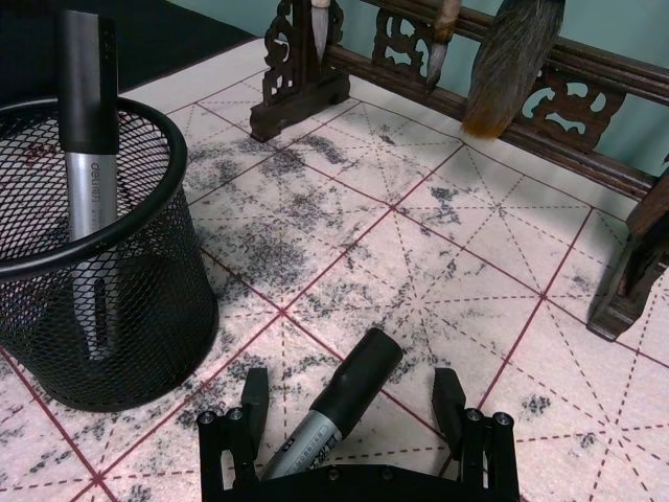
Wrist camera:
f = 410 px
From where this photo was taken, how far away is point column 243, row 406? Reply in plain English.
From where the picture was taken, point column 243, row 406 is about 5.6 in away.
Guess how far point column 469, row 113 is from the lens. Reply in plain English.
The camera sees point column 469, row 113 at a depth of 8.4 in.
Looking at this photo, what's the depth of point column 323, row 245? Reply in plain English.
The camera is separated from point column 323, row 245 by 9.4 in.
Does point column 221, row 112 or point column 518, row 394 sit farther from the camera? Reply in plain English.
Of point column 221, row 112 and point column 518, row 394, the more remote from the camera is point column 221, row 112.
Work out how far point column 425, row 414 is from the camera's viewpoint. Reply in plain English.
The camera depth at point column 425, row 414 is 7.0 in.
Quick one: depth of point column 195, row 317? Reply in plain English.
The camera's distance to point column 195, row 317 comes out to 6.9 in.
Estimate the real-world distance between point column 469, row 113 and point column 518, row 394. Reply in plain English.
Between point column 469, row 113 and point column 518, row 394, the distance is 5.5 in.
